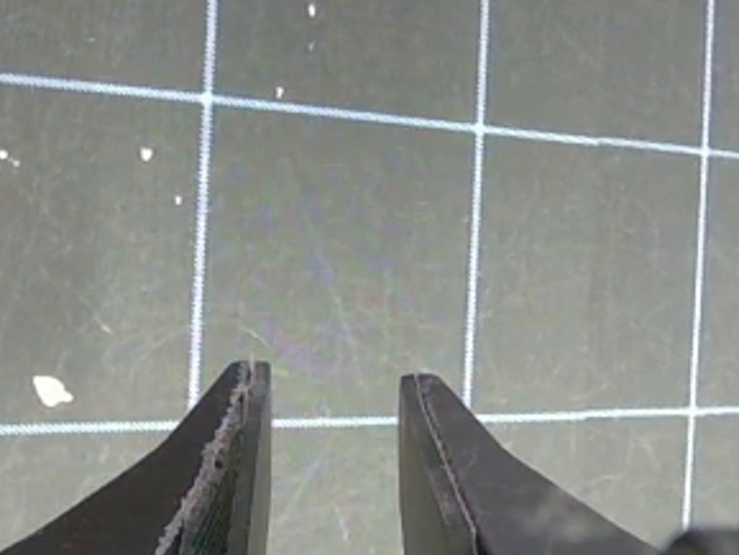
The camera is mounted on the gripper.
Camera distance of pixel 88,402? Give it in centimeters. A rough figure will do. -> 32 cm.
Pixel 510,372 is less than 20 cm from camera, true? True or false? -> False.
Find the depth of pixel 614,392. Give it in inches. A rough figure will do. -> 16 in.
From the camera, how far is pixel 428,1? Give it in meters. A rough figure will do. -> 0.37 m.
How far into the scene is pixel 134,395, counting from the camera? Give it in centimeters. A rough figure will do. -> 33 cm.
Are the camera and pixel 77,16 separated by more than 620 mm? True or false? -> False.
